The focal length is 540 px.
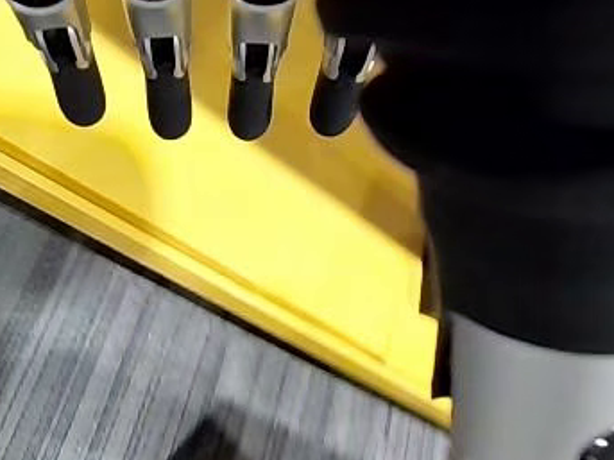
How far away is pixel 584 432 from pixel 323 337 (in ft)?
1.489

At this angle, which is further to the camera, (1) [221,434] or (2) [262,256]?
(1) [221,434]

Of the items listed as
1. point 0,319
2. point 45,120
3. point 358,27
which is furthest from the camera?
point 0,319

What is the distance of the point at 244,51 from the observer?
15.2cm

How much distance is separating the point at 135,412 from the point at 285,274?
0.829 ft

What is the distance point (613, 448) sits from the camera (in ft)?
0.238

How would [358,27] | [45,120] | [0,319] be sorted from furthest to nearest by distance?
[0,319] > [45,120] > [358,27]

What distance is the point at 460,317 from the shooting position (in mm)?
73

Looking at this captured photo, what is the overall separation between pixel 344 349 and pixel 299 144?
20.8 cm

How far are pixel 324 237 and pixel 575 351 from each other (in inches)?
18.59

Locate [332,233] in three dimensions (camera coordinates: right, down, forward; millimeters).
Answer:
(23, 4, 544)

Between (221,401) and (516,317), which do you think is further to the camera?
(221,401)

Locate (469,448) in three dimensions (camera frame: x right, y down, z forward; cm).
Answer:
(2.4, 3.3, 8.2)

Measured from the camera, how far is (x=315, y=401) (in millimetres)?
739

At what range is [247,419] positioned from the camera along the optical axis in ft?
2.184

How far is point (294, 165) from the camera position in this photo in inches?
20.99

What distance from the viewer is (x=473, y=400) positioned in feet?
0.251

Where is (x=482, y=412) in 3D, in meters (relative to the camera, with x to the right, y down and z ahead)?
(0.024, 0.025, 0.076)

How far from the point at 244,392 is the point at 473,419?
0.629 metres

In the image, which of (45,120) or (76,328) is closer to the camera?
(45,120)

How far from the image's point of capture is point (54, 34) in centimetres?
11.8

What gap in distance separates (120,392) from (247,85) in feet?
1.655

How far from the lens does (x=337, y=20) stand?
0.065 metres
